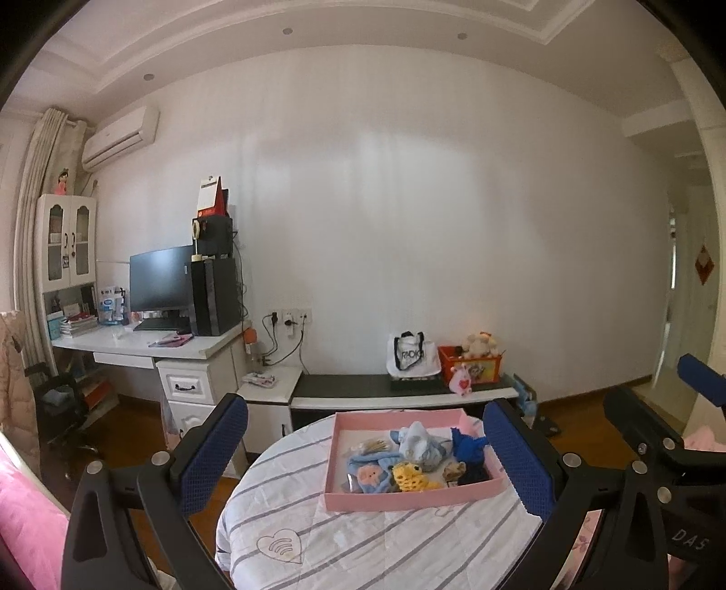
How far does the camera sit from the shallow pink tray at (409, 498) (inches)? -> 15.3 in.
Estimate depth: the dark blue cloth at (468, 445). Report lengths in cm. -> 48.2 cm.
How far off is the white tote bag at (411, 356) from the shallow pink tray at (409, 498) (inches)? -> 45.8 in.
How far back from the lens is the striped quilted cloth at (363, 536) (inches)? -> 13.7 in.
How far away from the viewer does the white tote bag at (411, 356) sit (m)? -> 1.534 m.
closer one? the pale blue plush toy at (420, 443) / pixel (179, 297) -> The pale blue plush toy at (420, 443).
